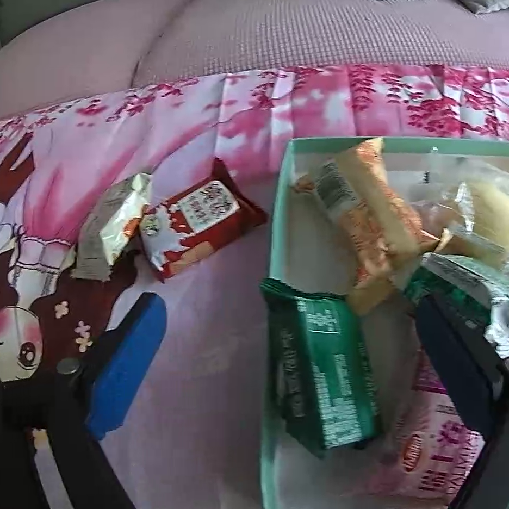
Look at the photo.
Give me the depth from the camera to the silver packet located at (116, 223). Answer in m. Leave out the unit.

0.189

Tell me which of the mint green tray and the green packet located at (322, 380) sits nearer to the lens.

green packet

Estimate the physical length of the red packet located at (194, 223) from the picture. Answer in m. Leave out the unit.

0.068

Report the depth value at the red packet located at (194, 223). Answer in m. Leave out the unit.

0.196

